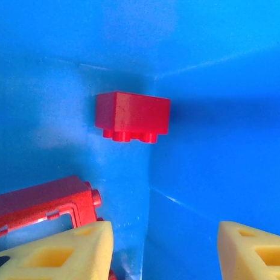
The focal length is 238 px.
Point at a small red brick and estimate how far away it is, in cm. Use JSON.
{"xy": [132, 116], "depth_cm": 11.5}
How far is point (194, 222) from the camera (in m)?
0.12
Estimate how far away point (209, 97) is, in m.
0.11
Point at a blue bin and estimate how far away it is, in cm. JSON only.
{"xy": [243, 90], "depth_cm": 9.6}
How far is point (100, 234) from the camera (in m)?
0.08
